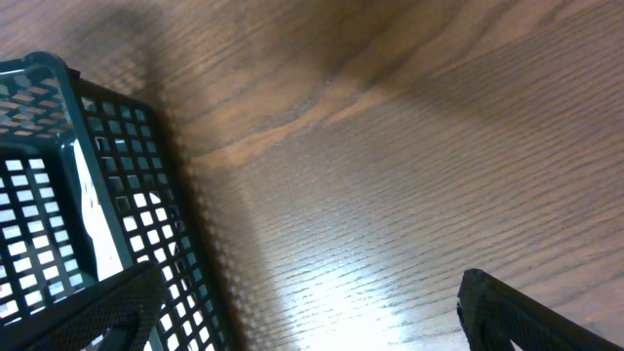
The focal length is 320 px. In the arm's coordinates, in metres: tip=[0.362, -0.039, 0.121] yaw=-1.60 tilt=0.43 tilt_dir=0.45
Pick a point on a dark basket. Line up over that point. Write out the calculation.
Dark basket: at (152, 218)
Going straight down, the gripper lands at: (348, 215)
Gap right in the image ≈ -0.119 m
Gap up in the image ≈ 0.001 m
Image right, in the arm's axes = (cos(yaw), sin(yaw)) = (cos(-1.60), sin(-1.60)) = (-0.029, -1.000)
Image up, in the arm's axes = (-sin(yaw), cos(yaw)) = (1.000, -0.029)
Move = gap right × image right + gap up × image up = -0.119 × (-0.029, -1.000) + 0.001 × (1.000, -0.029) = (0.004, 0.119) m
Target = tip + move = (0.362, -0.039) + (0.004, 0.119) = (0.366, 0.080) m
Distance to move = √(0.004² + 0.119²) = 0.119 m
Lined up before moving (within 0.02 m)? 0.119 ≥ 0.02, so no
